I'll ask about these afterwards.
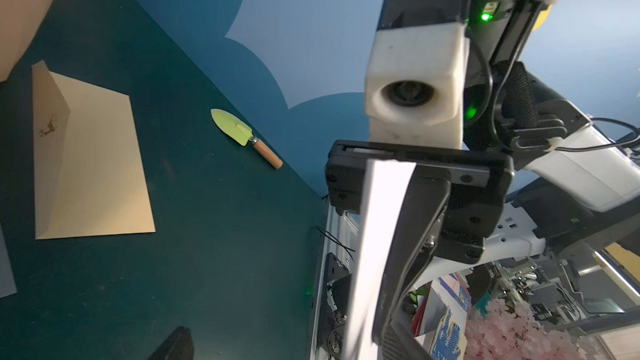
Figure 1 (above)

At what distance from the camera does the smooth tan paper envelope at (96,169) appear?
30.8 centimeters
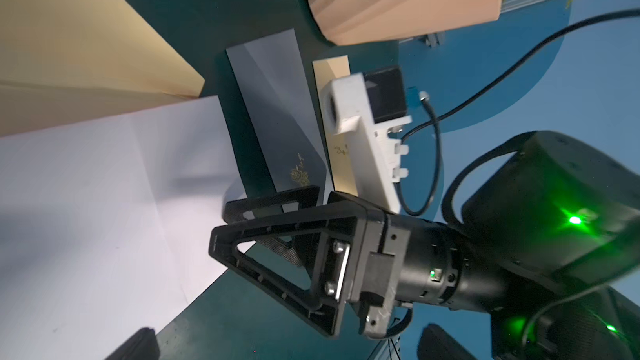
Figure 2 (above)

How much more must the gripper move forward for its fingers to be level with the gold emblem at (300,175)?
17.0 centimeters
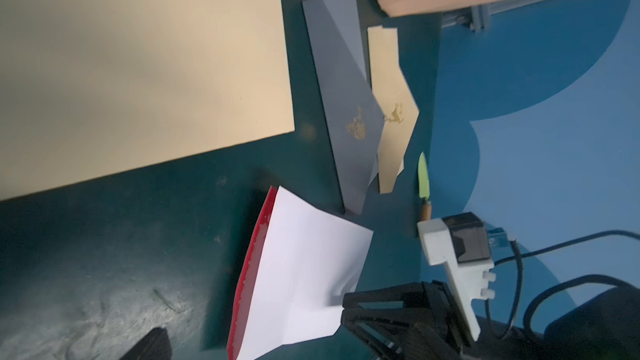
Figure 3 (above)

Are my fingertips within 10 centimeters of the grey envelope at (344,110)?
no
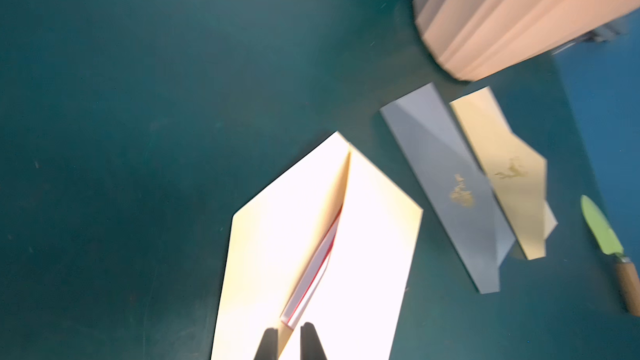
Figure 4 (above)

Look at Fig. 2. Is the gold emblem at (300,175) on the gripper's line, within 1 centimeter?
no
